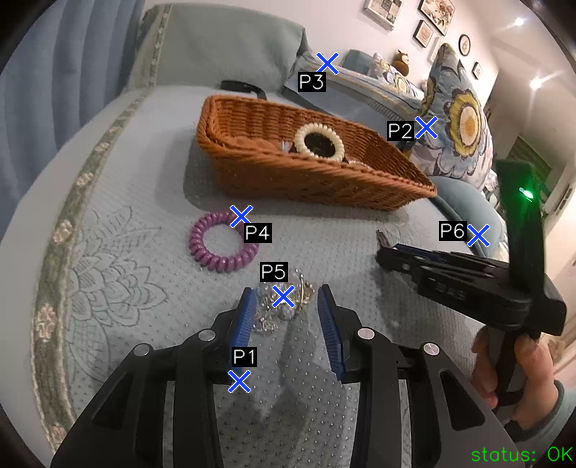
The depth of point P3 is 0.79 m.
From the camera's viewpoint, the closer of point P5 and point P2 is point P5.
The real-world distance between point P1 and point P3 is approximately 1.15 m.
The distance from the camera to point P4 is 0.18 m.
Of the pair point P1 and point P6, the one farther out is point P6.
